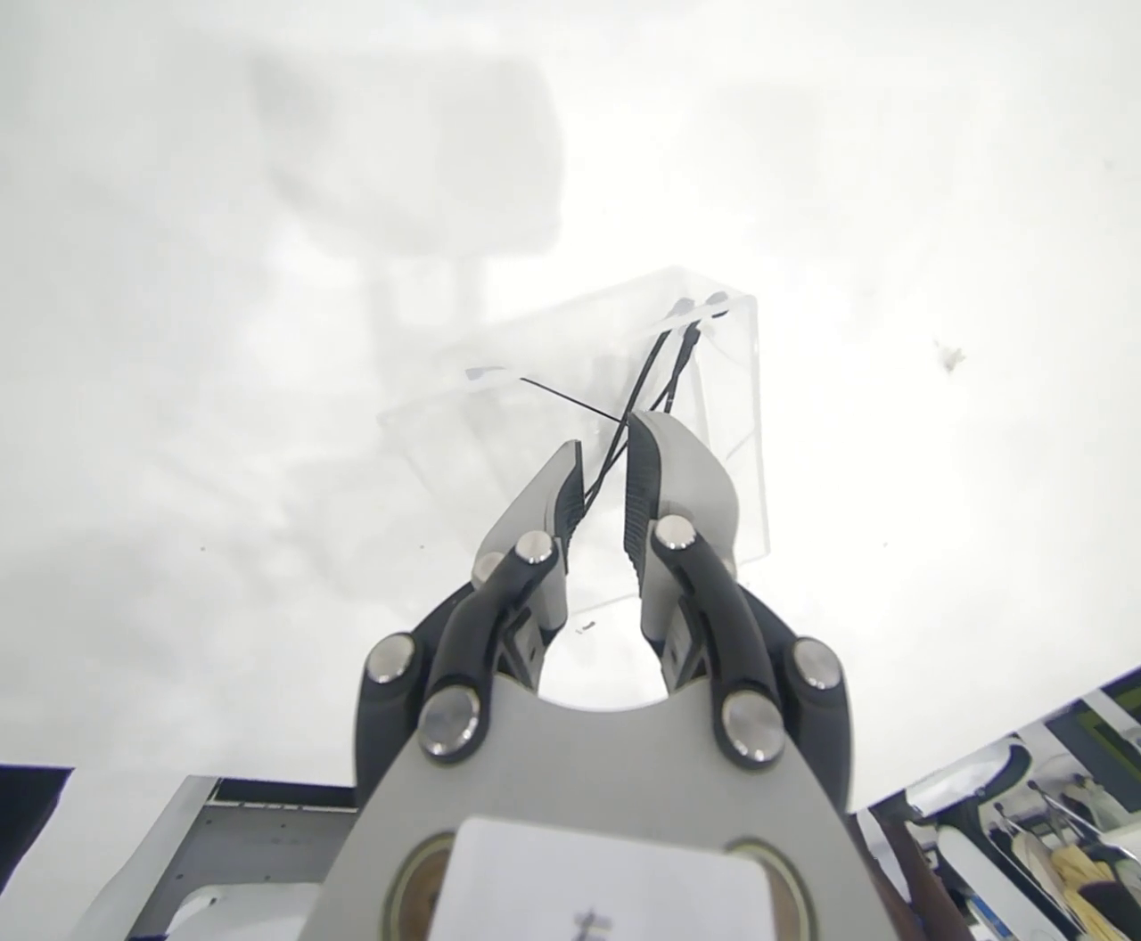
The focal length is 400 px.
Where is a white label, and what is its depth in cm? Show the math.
Position in the image: (606, 882)
Edges: (444, 879), (769, 879)
Size in pixels = 769 - 444 = 325 px
Physical size ≈ 3.5 cm
Depth = focal length × physical size / size in pixels = 400 × 3.5 / 325 = 4.3 cm
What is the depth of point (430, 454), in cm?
14.4
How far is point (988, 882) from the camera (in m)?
1.753
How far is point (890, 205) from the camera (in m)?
0.125
